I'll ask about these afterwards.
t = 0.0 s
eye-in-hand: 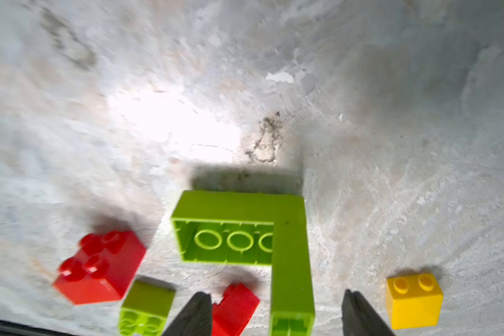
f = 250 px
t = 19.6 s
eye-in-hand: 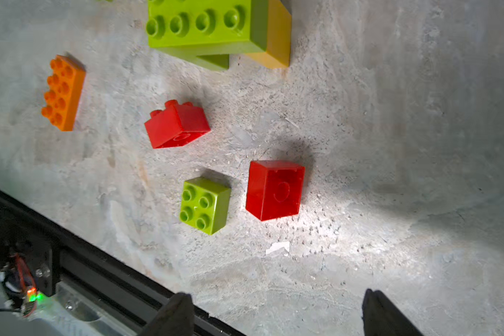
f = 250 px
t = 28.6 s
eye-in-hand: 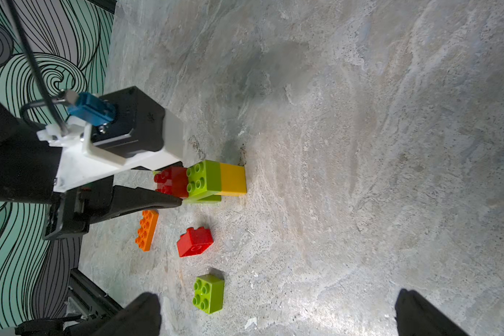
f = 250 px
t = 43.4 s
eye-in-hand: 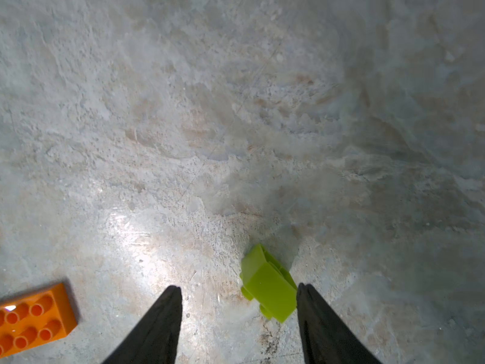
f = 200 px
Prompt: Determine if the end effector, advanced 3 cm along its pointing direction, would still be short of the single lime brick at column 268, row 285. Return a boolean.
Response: False

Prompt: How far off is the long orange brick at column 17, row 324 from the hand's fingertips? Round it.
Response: That's about 15 cm.

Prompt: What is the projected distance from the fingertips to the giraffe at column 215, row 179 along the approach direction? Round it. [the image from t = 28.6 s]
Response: 17 cm more.

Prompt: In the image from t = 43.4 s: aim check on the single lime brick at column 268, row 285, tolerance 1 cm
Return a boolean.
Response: False

